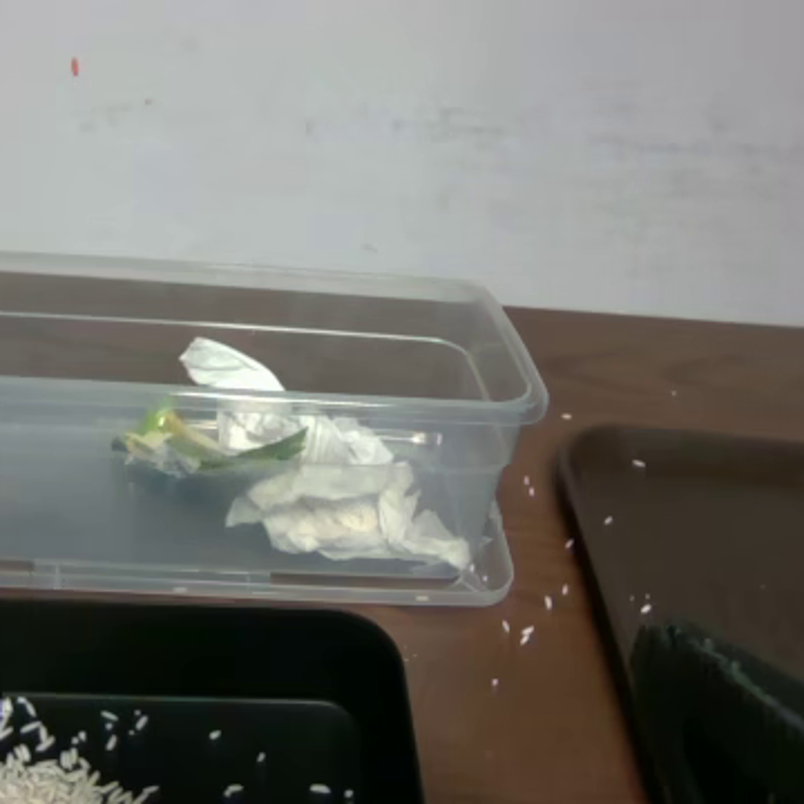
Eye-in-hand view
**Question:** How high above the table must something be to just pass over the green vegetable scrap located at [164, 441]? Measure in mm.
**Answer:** ~90 millimetres

